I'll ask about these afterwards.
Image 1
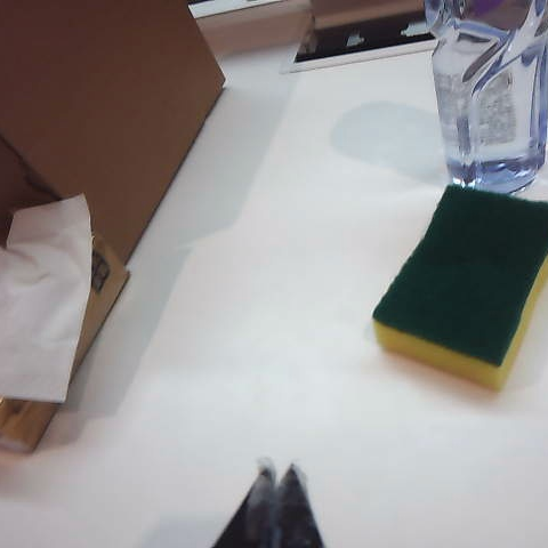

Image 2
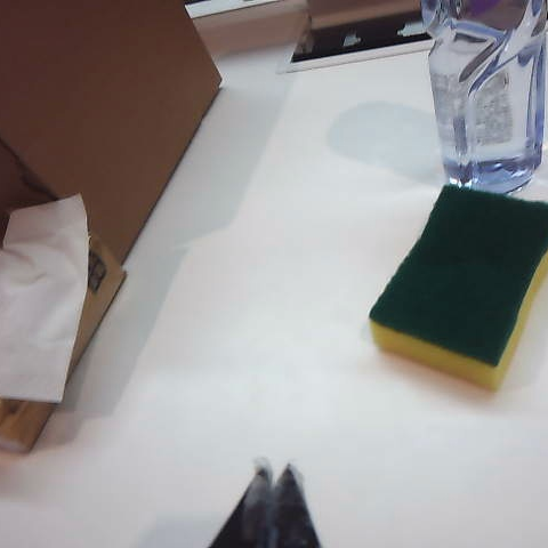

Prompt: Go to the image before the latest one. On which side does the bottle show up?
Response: right

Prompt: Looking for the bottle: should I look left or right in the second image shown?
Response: right

